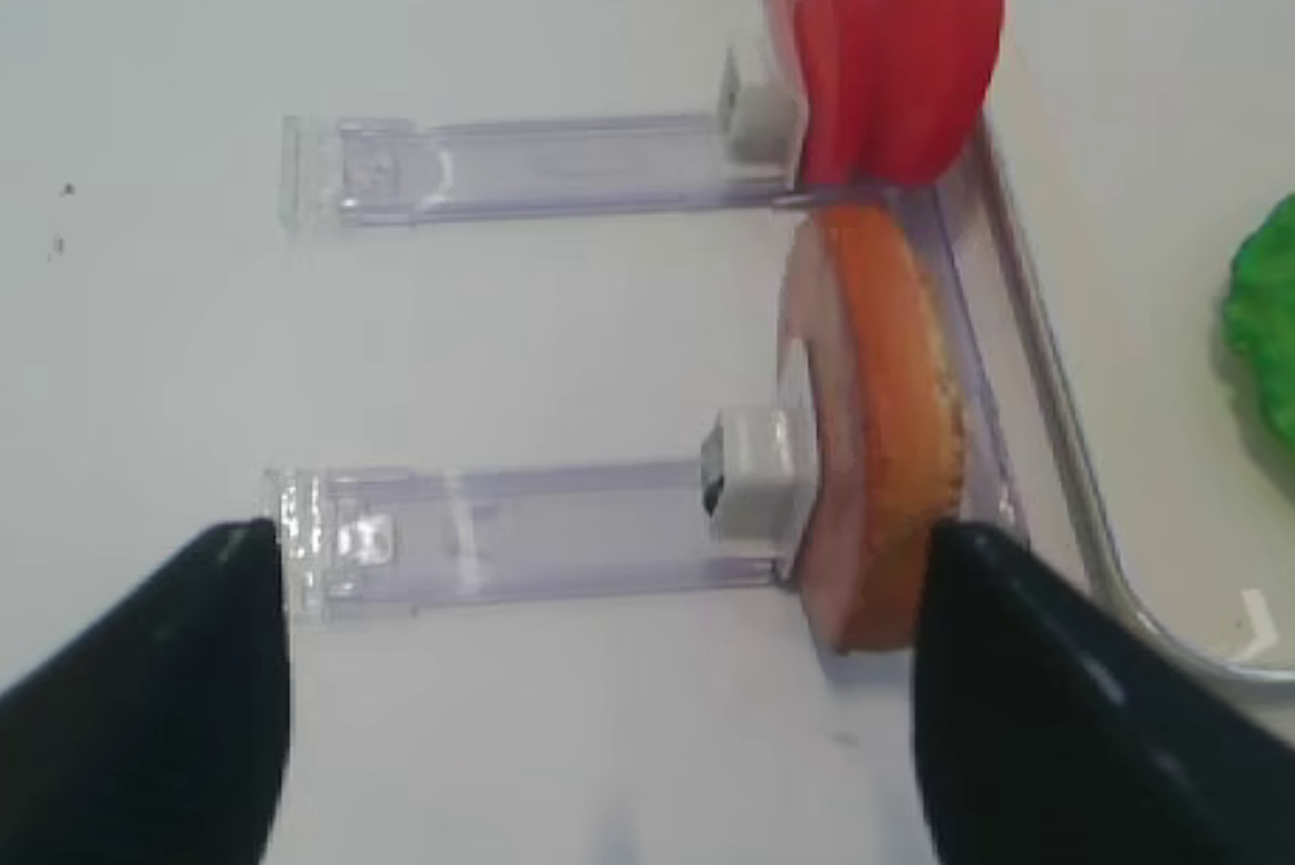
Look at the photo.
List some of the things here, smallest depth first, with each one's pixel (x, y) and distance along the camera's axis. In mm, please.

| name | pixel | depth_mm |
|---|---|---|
| clear plastic rail | [356, 542] | 337 |
| clear plastic rail | [342, 173] | 399 |

